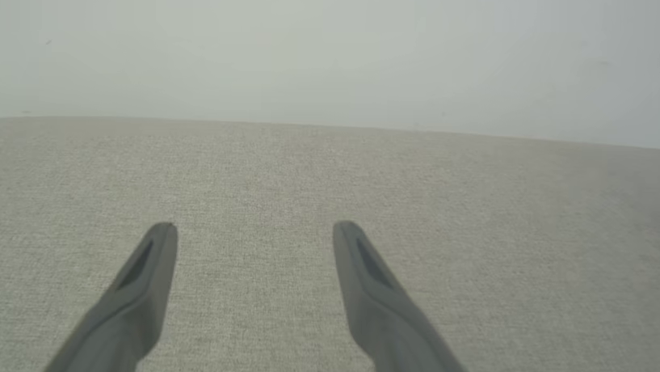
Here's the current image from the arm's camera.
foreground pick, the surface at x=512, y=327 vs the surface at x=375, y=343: the surface at x=375, y=343
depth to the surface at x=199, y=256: 24.9 centimetres
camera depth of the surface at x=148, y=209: 28.2 centimetres
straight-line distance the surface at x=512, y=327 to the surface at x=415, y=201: 12.5 centimetres
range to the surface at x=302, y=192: 33.1 centimetres
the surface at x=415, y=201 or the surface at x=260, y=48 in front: the surface at x=415, y=201
